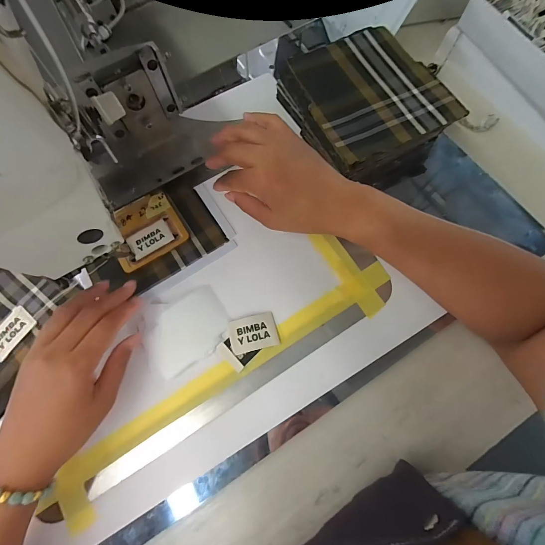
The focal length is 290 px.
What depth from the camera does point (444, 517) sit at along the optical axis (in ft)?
0.598

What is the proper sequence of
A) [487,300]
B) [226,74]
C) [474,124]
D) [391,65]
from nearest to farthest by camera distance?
[487,300] → [391,65] → [474,124] → [226,74]

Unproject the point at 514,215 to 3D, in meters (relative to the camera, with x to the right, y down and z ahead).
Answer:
(0.283, -0.067, 0.339)

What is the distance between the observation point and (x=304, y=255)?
321mm

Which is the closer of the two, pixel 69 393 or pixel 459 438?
pixel 69 393

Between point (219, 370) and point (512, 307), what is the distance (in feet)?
0.893

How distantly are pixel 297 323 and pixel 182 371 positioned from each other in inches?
4.94

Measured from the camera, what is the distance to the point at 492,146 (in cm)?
39.2

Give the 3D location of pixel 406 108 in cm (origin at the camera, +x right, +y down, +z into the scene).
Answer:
(15.1, -18.5, 32.7)

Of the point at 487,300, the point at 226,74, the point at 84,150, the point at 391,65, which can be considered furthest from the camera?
the point at 226,74

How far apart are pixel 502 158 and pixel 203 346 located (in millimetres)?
452

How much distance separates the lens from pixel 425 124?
31.8 centimetres

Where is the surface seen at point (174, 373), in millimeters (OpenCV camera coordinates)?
(-97, 100, 287)

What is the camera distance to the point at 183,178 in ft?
1.180

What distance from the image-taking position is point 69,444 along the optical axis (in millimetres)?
232

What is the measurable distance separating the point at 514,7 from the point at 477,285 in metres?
0.401

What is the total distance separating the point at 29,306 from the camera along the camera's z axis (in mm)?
309

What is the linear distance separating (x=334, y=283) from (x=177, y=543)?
0.288 m

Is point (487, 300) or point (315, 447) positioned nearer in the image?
point (487, 300)

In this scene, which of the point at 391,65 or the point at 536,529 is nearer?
the point at 536,529

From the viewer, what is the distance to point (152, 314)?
30.9cm

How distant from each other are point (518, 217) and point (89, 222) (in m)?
0.438

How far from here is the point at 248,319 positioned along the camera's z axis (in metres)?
0.302
